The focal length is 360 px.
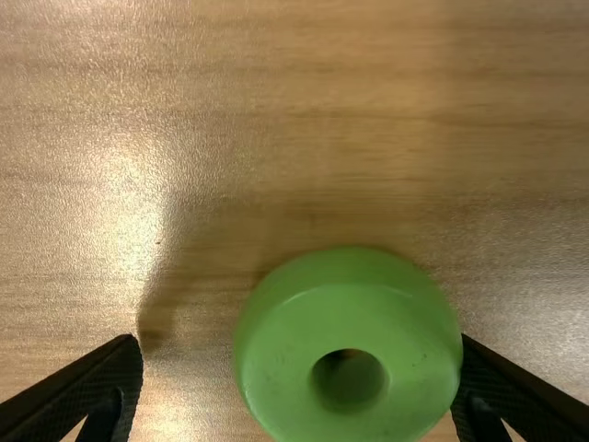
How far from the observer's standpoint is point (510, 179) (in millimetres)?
83

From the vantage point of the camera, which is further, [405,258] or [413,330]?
[405,258]

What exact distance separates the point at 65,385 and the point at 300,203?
60mm

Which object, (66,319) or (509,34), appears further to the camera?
(66,319)

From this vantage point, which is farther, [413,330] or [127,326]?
[127,326]

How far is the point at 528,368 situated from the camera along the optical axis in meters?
0.100

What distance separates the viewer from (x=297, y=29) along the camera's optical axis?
0.075 meters

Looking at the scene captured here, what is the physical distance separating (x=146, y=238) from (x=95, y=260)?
0.016 meters

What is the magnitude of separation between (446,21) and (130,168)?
0.253ft

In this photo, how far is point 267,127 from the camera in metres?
0.081

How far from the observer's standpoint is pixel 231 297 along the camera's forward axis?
0.311 ft

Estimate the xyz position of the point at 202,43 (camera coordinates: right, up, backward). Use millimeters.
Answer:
(-18, 38, -76)

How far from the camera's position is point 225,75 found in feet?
0.255

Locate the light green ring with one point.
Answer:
(350, 346)

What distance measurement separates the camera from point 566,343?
0.097 meters

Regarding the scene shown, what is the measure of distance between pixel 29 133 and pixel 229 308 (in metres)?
0.064

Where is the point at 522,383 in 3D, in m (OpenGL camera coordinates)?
(0.042, -0.029, -0.064)

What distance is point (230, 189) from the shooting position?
8.6cm
